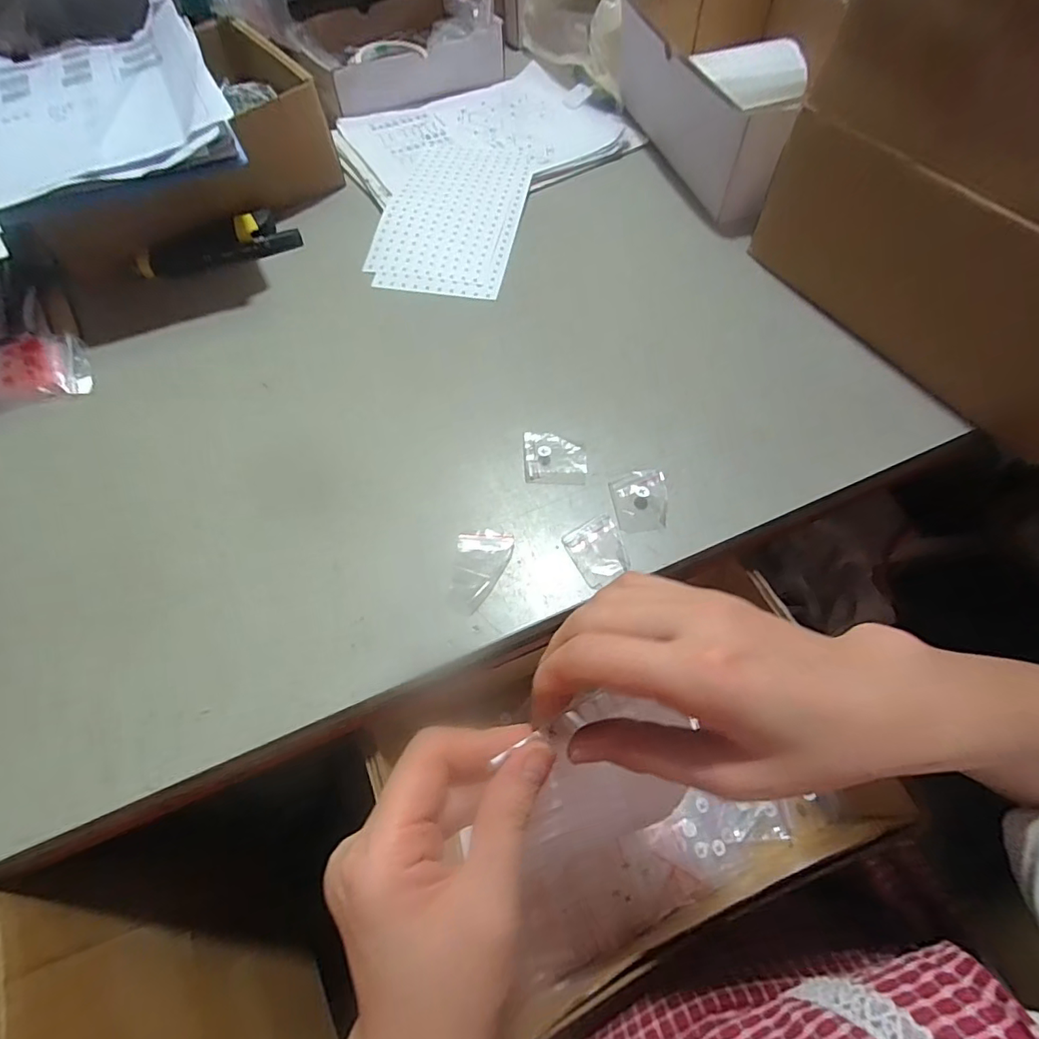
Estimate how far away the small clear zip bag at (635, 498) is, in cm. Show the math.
Opposite edges: (639, 471), (639, 533)
Real size ≈ 4.4 cm
Size in pixels = 533 - 471 = 62 px
Focal length ≈ 520 px
Depth = focal length * real size / size in pixels = 520 * 4.4 / 62 = 36.9 cm
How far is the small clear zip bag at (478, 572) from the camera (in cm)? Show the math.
Opposite edges: (472, 532), (472, 613)
Real size ≈ 5.3 cm
Size in pixels = 613 - 532 = 81 px
Depth = focal length * real size / size in pixels = 520 * 5.3 / 81 = 34.0 cm
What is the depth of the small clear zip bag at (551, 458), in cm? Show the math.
Opposite edges: (523, 458), (587, 458)
Real size ≈ 4.7 cm
Size in pixels = 587 - 523 = 64 px
Depth = focal length * real size / size in pixels = 520 * 4.7 / 64 = 38.2 cm
